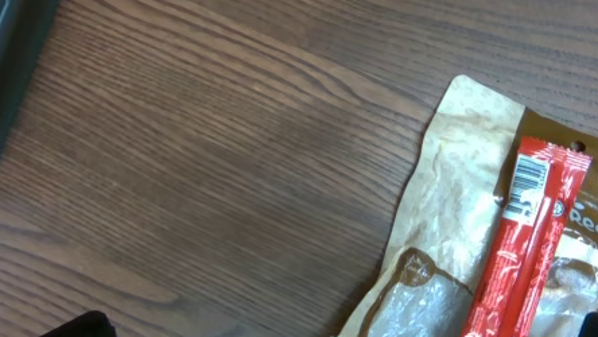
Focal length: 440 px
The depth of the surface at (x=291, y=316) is 0.257 m.
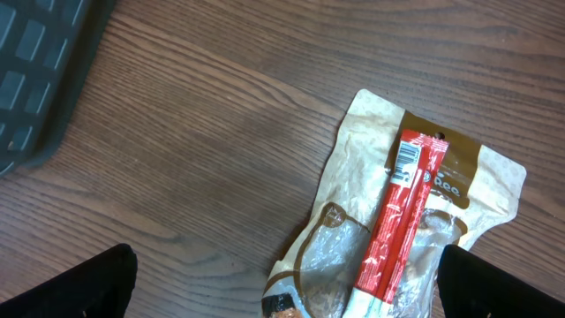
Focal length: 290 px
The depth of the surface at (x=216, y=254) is 0.260 m.
